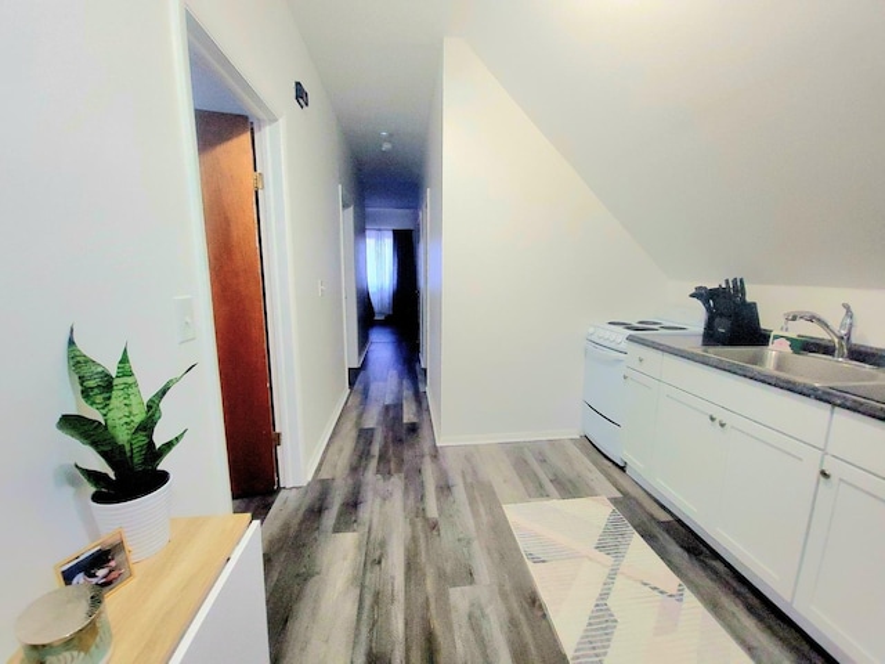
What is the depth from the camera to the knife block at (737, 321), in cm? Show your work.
Edges: (702, 335), (764, 335)
Physical span parallel to the image plane ≈ 34.7 cm
Span in pixels = 764 - 702 = 62 px
Focal length ≈ 370 px
Distance from the camera = focal length * physical span / span in pixels = 370 * 34.7 / 62 = 207.1 cm
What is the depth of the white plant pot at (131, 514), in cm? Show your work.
Edges: (90, 506), (171, 479)
Physical span parallel to the image plane ≈ 17.2 cm
Span in pixels = sqrt((171 - 90)^2 + (506 - 479)^2) = 85 px
Distance from the camera = focal length * physical span / span in pixels = 370 * 17.2 / 85 = 74.9 cm
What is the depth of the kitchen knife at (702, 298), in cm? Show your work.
Edges: (706, 286), (706, 313)
Physical span parallel to the image plane ≈ 15.6 cm
Span in pixels = 313 - 286 = 27 px
Distance from the camera = focal length * physical span / span in pixels = 370 * 15.6 / 27 = 213.8 cm
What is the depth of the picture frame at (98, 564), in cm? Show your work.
Edges: (59, 584), (126, 544)
Physical span parallel to the image plane ≈ 14.3 cm
Span in pixels = sqrt((126 - 59)^2 + (584 - 544)^2) = 78 px
Distance from the camera = focal length * physical span / span in pixels = 370 * 14.3 / 78 = 67.8 cm
